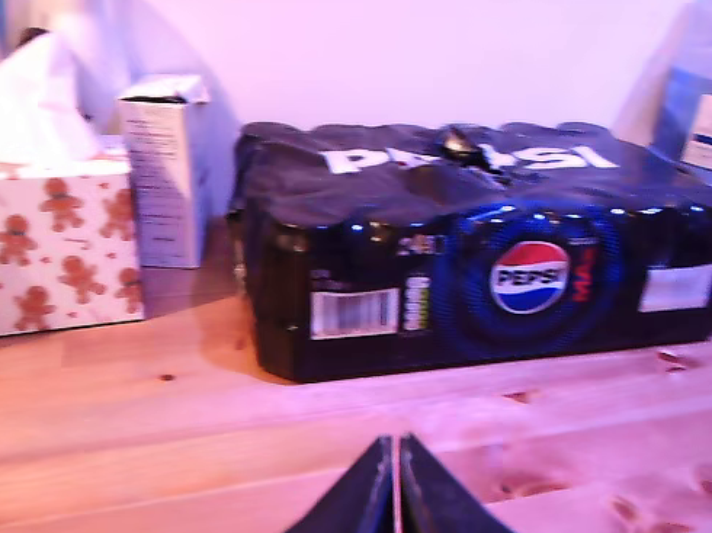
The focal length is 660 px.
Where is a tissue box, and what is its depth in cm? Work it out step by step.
Position in the image: (48, 233)
Edge pixels: (38, 168), (56, 326)
Size in the image = √((56 − 38)² + (326 − 168)²) = 159 px
True size ≈ 12.0 cm
Depth = focal length × true size ÷ size in the image = 660 × 12.0 ÷ 159 = 49.8 cm
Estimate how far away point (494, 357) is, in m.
0.50
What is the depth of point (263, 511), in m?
0.36
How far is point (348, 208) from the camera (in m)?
0.45
